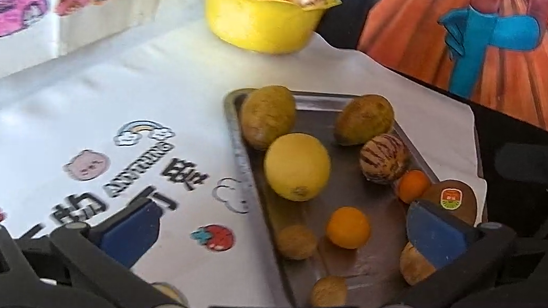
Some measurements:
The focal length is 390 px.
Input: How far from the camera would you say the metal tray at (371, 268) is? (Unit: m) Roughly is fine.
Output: Maybe 0.29 meters.
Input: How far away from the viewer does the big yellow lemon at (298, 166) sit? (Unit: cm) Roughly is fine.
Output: The big yellow lemon at (298, 166) sits about 31 centimeters away.
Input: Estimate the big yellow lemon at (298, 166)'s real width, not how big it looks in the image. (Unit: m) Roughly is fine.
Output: Just about 0.06 meters.
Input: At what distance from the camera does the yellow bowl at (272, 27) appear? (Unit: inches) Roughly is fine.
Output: Somewhere near 21 inches.
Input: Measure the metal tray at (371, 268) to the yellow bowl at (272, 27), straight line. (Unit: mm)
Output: About 355 millimeters apart.
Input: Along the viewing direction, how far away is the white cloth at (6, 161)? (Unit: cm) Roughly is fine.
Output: The white cloth at (6, 161) sits about 27 centimeters away.
